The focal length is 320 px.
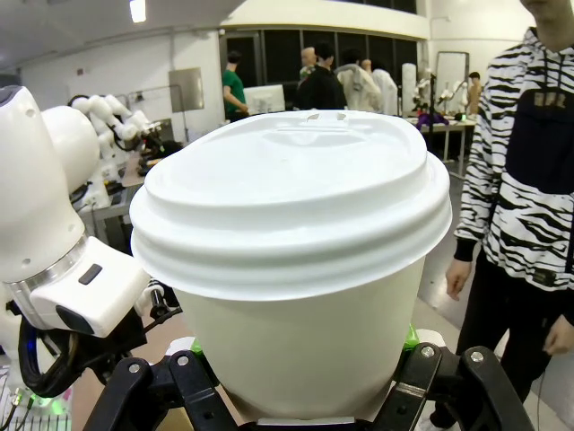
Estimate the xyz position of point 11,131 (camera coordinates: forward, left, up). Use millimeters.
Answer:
(145, 173, 57)

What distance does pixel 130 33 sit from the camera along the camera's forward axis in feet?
16.205

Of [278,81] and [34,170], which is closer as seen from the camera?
[34,170]

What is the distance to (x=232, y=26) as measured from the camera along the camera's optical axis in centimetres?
555.5

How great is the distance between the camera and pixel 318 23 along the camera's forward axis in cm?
588.0

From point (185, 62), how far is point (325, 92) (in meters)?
4.061

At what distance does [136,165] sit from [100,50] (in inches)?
171.37

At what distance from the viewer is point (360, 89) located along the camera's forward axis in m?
3.150

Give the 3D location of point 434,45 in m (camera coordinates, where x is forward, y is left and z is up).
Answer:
(6.053, -3.301, 3.966)

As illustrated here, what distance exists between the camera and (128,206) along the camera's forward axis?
197.3 cm

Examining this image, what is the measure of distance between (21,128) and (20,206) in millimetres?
50

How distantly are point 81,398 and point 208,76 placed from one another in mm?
6345

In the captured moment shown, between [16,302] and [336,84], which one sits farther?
[336,84]

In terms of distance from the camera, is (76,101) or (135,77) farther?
(135,77)

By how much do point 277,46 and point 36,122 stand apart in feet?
22.229

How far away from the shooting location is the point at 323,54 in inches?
112.71

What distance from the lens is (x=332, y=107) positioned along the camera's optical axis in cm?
292.9

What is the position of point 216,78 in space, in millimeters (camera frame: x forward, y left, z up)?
(5930, 1397, 2838)

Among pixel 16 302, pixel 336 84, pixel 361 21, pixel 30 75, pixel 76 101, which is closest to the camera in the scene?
pixel 16 302

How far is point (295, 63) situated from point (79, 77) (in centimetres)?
434.8

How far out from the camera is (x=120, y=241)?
2.465 m

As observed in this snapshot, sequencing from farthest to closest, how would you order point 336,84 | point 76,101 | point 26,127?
point 336,84
point 76,101
point 26,127

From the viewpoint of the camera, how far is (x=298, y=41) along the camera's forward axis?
605.2 centimetres
